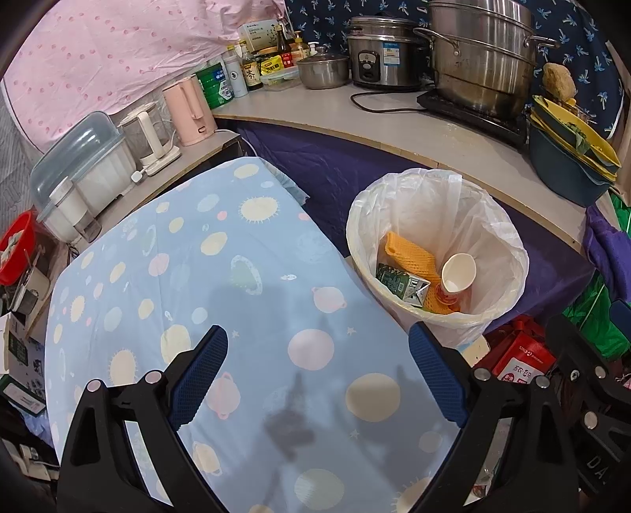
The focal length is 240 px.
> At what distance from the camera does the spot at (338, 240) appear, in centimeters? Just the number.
89.8
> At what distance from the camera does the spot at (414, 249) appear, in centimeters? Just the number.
41.3
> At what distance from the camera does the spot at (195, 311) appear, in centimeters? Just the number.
28.0
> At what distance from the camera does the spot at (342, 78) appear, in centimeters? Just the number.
66.4
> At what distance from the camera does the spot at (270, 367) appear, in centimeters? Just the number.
23.3
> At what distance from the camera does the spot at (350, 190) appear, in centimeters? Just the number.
66.8
